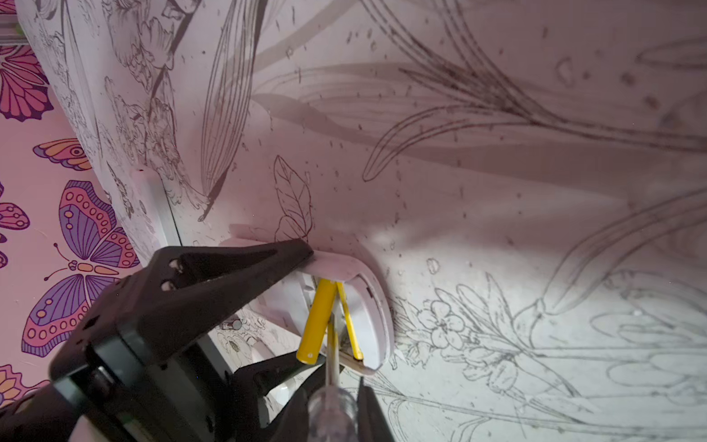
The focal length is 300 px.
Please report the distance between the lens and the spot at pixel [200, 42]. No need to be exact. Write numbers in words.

seventeen centimetres

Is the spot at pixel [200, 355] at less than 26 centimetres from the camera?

yes

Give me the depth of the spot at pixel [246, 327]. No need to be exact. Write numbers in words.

twenty-nine centimetres

